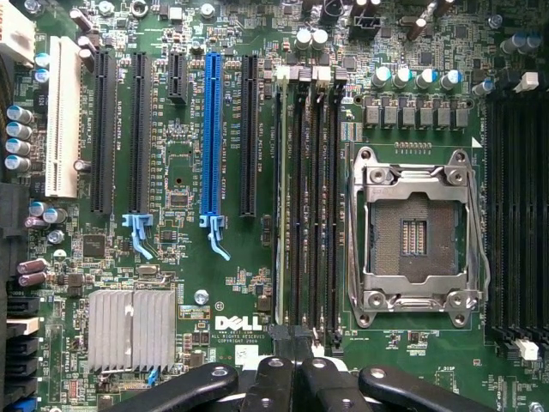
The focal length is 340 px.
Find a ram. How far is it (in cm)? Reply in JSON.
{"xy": [280, 215], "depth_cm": 19.1}
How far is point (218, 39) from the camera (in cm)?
19.8
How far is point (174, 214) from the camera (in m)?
0.194
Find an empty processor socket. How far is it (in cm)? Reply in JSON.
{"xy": [416, 231], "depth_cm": 19.6}
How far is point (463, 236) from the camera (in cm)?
19.7
